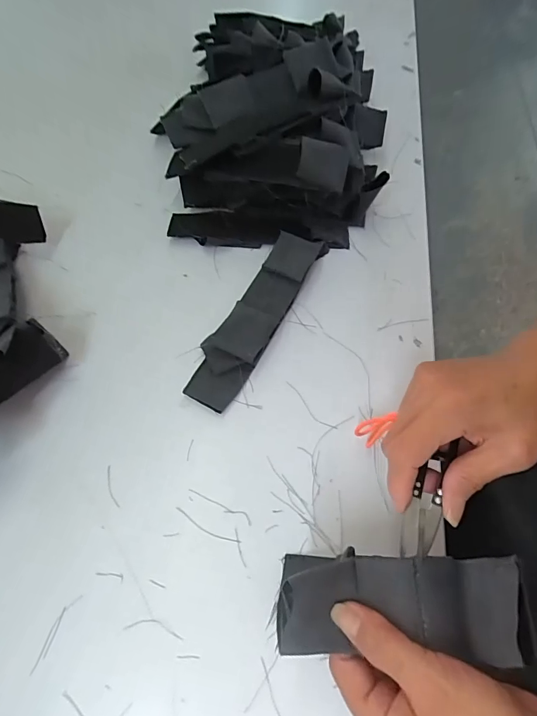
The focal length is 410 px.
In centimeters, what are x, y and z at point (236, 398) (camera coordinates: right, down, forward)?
(-2.9, 3.7, 36.6)

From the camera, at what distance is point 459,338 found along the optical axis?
48.64 inches

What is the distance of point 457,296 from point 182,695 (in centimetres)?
135.6

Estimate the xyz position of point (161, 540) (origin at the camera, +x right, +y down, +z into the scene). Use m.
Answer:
(-0.082, 0.140, 0.311)

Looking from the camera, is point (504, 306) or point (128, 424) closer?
point (128, 424)

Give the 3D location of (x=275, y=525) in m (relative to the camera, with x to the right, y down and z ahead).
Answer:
(0.005, 0.131, 0.317)

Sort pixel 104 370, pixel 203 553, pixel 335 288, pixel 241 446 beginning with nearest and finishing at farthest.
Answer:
pixel 203 553, pixel 241 446, pixel 104 370, pixel 335 288

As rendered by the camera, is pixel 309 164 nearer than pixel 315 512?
No

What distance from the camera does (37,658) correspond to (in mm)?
278

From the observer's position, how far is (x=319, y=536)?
1.025 ft

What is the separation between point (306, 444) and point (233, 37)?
0.58m

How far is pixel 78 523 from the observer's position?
31.8 centimetres

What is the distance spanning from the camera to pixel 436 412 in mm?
215

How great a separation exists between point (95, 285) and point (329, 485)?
12.37 inches

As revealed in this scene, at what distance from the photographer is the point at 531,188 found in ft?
4.81

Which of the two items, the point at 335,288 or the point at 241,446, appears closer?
the point at 241,446

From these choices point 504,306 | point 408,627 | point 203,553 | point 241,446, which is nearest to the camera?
point 408,627

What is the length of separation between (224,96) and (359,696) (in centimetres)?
52.2

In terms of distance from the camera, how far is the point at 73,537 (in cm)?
31.4

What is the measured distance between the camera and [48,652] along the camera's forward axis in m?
0.28

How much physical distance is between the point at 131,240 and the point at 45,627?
37.8 centimetres

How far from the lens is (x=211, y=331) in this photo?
1.298ft

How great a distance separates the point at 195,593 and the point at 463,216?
150.1 centimetres
